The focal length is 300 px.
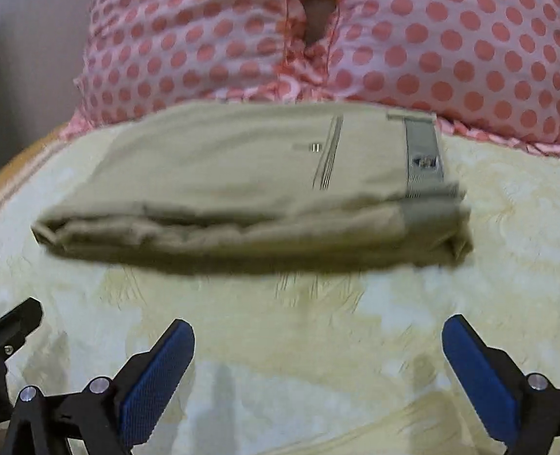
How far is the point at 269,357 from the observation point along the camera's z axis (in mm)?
132

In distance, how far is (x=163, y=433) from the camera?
0.340 ft

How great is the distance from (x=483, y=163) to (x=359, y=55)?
0.21m

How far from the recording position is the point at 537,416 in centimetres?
4.1

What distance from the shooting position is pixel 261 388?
12.0 centimetres

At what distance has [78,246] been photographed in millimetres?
191

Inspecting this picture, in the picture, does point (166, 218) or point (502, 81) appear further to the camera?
point (502, 81)

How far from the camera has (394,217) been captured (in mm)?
148

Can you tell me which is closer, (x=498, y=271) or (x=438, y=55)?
(x=498, y=271)

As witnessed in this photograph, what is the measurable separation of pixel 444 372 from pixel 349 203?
10.1cm

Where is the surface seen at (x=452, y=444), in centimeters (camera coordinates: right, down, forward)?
(6.7, 9.0, 8.4)

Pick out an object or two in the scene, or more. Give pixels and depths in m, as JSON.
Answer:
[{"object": "khaki pants", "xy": [252, 190], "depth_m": 0.192}]

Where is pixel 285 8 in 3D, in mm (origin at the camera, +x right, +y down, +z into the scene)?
(-4, -327, 361)

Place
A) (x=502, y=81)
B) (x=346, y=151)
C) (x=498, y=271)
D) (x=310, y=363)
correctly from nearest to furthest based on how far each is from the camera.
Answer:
(x=310, y=363)
(x=498, y=271)
(x=346, y=151)
(x=502, y=81)

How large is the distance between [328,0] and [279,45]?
14.1cm

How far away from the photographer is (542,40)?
0.733 feet

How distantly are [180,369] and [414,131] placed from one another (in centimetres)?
26.9

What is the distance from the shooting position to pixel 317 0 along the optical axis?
15.63 inches
